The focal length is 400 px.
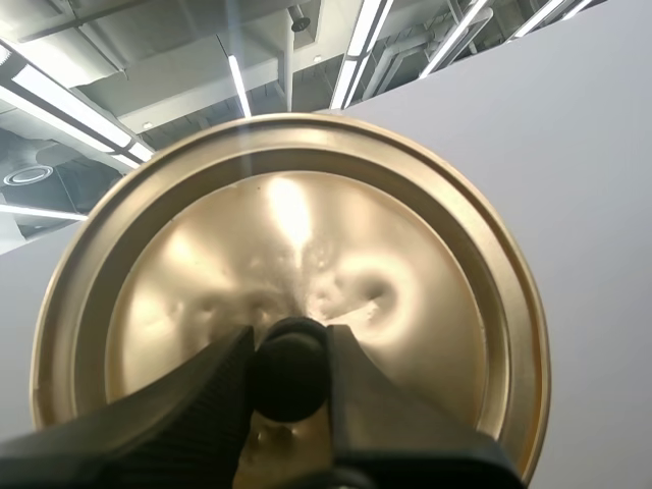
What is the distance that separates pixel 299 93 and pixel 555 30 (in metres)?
3.03

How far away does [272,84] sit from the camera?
2.97 m

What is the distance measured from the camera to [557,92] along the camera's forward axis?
0.40 metres

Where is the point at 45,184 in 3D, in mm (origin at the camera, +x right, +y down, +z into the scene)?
(-2024, -402, 2756)

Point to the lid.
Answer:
(307, 229)

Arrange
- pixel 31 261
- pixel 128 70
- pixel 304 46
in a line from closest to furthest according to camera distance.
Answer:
1. pixel 31 261
2. pixel 128 70
3. pixel 304 46

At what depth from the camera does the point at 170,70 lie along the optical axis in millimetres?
2434

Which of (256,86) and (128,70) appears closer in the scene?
(128,70)

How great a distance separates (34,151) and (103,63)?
2.876ft

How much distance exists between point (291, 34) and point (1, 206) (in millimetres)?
2178

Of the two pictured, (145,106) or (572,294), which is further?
(145,106)

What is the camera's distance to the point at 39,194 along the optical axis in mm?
2753

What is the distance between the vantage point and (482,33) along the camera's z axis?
3.08m

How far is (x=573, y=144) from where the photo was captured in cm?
39.6

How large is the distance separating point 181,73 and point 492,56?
254.3cm

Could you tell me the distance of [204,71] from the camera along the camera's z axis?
2551 mm

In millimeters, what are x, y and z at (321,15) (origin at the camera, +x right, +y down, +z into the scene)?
(-74, -1421, 2466)

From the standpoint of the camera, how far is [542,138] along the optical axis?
15.52 inches
